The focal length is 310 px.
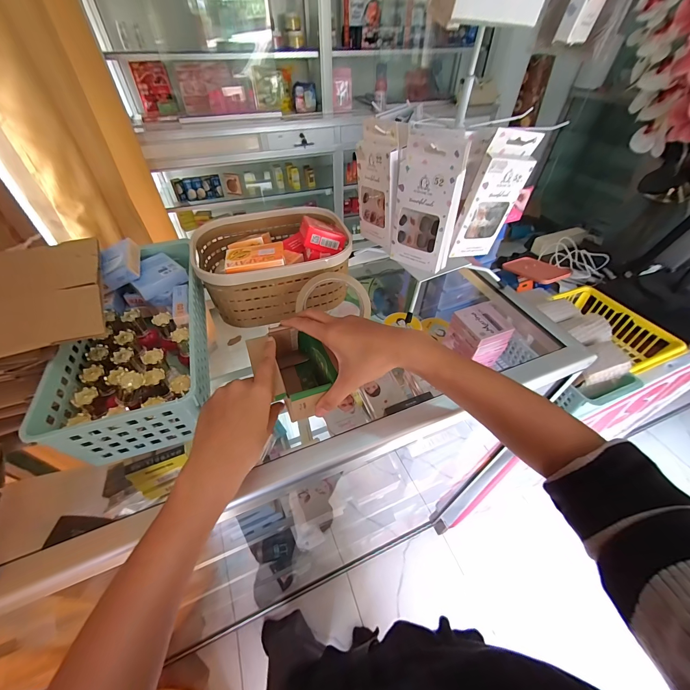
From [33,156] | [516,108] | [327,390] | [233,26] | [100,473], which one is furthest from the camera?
[516,108]

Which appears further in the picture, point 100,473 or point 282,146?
point 282,146

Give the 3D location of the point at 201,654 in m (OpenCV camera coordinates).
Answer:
(-0.440, 0.950, 0.939)

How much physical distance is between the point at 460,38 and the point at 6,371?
91.42 inches

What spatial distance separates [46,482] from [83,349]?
0.240m

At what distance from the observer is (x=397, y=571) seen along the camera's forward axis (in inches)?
43.52

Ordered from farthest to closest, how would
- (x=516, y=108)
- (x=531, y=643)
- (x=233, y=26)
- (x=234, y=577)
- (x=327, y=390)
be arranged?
(x=516, y=108) > (x=233, y=26) > (x=234, y=577) > (x=531, y=643) > (x=327, y=390)

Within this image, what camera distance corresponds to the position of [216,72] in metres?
1.504

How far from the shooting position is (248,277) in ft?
1.279

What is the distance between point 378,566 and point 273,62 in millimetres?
2229

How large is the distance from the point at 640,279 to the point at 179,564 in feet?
3.587

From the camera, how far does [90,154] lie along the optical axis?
0.808 meters

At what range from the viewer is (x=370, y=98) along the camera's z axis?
172.7cm

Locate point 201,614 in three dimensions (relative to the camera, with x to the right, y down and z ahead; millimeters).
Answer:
(-463, 871, 987)

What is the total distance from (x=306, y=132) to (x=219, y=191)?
1.708ft

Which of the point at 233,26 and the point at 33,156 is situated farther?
the point at 233,26

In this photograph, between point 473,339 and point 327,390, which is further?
point 473,339

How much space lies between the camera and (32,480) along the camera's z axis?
1.359 ft

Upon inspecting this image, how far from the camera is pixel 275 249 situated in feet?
1.290

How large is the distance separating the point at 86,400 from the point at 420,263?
40.1cm

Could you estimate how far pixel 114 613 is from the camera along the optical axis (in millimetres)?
211

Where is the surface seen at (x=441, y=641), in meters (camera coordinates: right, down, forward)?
(0.129, 0.395, 0.407)

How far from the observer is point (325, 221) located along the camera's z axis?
47.9 cm
